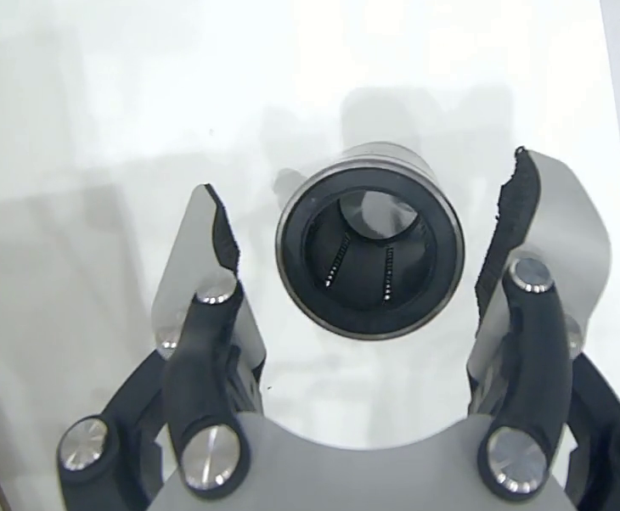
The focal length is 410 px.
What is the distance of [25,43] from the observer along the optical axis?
0.184 metres

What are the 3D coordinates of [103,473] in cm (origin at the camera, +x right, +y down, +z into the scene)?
(-3.5, 3.7, 8.1)

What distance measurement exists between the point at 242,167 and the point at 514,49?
0.123 metres

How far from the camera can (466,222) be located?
164 millimetres

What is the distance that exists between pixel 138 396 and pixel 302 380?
0.125 metres

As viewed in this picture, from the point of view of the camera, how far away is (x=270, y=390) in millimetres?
215

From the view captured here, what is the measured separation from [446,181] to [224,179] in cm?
9.6

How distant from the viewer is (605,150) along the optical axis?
0.459ft

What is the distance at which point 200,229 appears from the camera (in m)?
0.107

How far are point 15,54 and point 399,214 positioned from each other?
0.611ft

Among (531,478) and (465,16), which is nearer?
(531,478)

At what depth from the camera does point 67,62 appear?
0.597ft

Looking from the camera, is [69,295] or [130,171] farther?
[69,295]

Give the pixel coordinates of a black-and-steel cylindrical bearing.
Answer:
(370, 267)

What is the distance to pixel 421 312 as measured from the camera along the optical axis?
108mm

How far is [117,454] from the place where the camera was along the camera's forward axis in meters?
0.083

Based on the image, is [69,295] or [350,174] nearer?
[350,174]

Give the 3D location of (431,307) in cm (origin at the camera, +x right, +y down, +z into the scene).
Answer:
(3.1, 1.4, 10.7)
